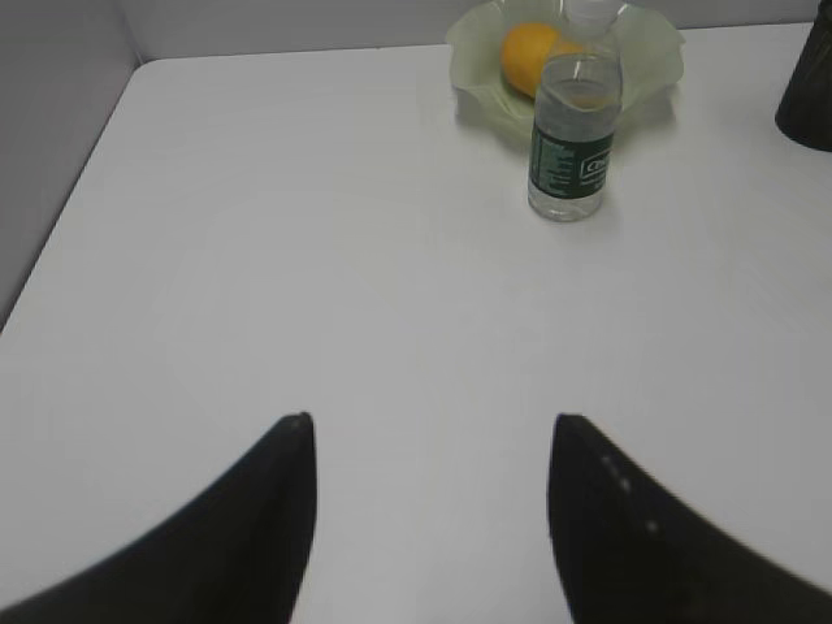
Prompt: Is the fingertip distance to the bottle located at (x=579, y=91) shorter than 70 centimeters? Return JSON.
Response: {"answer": true}

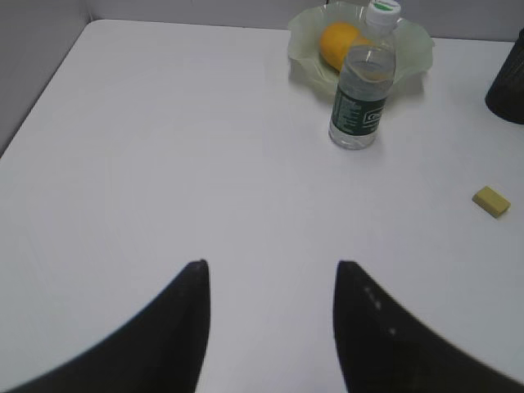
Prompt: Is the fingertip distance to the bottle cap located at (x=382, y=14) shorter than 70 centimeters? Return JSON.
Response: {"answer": true}

